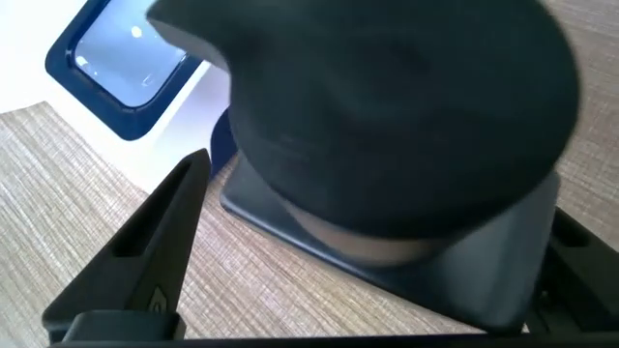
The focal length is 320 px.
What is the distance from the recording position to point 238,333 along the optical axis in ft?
0.493

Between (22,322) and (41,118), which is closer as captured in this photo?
(22,322)

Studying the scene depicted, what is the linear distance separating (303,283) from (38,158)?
0.202 metres

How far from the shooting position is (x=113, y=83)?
0.141 m

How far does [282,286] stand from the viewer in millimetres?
154

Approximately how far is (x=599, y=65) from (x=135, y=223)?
0.226 meters

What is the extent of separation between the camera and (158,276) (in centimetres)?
7.7

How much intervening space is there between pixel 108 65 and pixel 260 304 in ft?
0.438

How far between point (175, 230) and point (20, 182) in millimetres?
197

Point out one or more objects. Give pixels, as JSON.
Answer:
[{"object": "black cap", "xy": [387, 144]}]

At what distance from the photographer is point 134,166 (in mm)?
130

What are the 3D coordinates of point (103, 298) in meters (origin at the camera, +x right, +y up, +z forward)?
(-0.042, -0.026, 0.064)

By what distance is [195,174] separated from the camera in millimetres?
106

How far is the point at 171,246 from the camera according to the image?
85 millimetres

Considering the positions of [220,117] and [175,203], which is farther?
[220,117]

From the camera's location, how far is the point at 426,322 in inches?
5.43

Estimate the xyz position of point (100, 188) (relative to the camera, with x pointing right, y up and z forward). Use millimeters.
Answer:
(-129, -10, 195)

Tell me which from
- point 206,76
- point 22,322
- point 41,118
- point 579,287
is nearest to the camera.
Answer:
point 579,287
